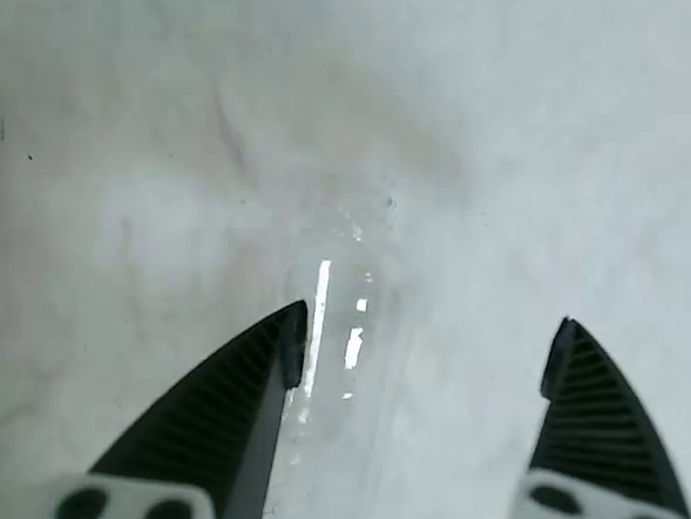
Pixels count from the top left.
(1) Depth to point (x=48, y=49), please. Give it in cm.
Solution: 13.6 centimeters
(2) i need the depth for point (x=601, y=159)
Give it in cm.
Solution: 14.6 centimeters
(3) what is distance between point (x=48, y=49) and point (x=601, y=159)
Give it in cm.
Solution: 14.8 centimeters
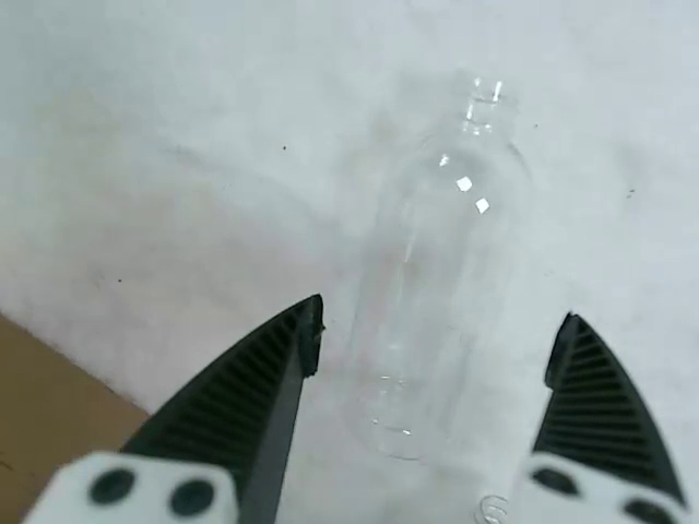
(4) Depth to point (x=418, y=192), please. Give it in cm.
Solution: 16.5 centimeters
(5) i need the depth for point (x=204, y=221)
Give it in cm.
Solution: 18.0 centimeters
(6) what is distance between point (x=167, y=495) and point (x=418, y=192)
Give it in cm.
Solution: 12.0 centimeters
